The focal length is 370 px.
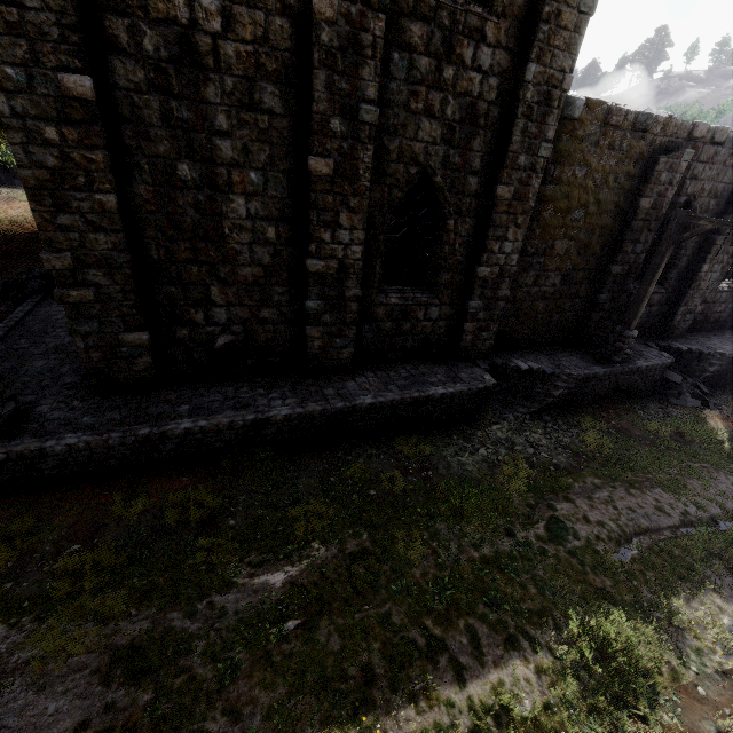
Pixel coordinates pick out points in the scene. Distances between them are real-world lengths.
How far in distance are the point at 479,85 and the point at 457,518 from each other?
9107mm

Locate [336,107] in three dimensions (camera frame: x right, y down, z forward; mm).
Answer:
(-571, -4880, 6895)

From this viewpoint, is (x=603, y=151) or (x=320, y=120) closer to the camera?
(x=320, y=120)

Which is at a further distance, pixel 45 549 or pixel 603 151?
pixel 603 151

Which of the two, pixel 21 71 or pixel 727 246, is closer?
pixel 21 71

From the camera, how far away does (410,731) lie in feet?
14.6

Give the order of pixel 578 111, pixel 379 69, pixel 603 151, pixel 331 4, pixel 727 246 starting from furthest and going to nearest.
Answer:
pixel 727 246, pixel 603 151, pixel 578 111, pixel 379 69, pixel 331 4

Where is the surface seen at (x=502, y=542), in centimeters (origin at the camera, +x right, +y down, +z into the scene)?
(261, 338, 704)

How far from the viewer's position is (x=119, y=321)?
754 cm

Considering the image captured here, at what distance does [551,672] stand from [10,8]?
12000mm

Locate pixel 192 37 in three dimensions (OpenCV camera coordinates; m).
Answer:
(-2.85, -5.40, 6.01)

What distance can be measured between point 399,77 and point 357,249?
133 inches

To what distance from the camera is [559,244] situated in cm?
1098

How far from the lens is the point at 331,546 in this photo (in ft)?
21.2

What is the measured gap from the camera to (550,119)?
8594 millimetres

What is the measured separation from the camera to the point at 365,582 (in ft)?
19.7

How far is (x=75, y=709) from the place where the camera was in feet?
14.0

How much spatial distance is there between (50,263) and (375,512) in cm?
747

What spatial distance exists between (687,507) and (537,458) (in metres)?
3.45

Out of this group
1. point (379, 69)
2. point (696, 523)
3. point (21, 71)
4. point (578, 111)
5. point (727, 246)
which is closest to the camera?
point (21, 71)

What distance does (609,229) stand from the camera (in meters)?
11.4

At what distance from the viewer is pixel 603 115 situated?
370 inches

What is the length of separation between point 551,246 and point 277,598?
36.8ft
